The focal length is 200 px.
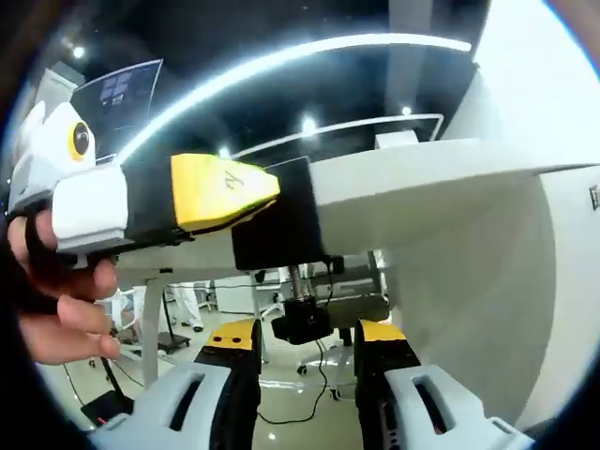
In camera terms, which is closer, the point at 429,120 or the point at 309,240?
the point at 309,240

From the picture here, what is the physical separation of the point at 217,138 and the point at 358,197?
3619 millimetres

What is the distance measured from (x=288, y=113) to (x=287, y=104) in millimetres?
207

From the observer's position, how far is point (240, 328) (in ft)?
0.284

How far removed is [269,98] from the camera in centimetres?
243.6

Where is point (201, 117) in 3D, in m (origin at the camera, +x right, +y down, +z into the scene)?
(-1.687, -1.684, 2.404)

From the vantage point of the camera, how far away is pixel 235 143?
10.531 feet

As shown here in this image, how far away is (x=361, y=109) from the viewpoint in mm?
2845

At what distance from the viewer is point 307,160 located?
0.098 m

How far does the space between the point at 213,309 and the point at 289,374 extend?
2629 millimetres

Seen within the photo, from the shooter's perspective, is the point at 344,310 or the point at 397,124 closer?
the point at 344,310

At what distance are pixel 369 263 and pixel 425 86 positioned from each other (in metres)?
3.087

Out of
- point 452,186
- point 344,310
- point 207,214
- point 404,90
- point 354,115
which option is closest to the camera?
point 207,214

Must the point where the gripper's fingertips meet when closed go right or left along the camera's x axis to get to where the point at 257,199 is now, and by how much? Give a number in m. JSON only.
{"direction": "left", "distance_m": 0.033}

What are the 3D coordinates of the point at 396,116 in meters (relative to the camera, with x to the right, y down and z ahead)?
(1.478, -1.873, 2.792)

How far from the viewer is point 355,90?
2.441 meters

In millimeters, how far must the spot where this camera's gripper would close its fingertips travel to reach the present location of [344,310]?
932

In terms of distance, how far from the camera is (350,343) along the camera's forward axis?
102.4cm

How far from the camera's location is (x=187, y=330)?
1.776m

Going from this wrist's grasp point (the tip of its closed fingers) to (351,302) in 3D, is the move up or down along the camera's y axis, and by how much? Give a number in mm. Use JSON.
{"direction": "down", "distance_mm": 361}

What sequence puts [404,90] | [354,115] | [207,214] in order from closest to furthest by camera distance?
[207,214], [404,90], [354,115]

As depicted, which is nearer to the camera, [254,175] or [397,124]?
[254,175]

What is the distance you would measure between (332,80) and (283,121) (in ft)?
3.545

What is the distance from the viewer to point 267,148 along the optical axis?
11.305ft

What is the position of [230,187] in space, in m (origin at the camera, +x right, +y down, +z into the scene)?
(-0.030, -0.014, 0.070)

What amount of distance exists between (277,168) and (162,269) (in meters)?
0.475

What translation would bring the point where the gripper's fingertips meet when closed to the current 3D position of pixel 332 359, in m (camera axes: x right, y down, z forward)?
(0.127, 0.760, 0.879)
